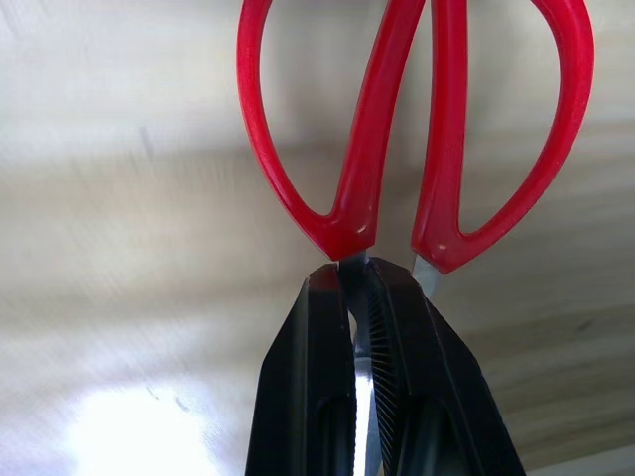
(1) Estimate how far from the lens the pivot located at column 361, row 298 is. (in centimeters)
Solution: 9.1cm
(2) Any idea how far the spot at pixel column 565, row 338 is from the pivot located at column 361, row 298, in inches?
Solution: 4.4in
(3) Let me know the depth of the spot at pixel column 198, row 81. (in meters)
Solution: 0.129m
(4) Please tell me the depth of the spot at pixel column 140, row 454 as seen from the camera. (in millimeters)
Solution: 128mm
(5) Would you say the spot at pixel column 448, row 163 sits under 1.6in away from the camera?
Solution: No
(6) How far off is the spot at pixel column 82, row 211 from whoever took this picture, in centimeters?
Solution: 12.3cm
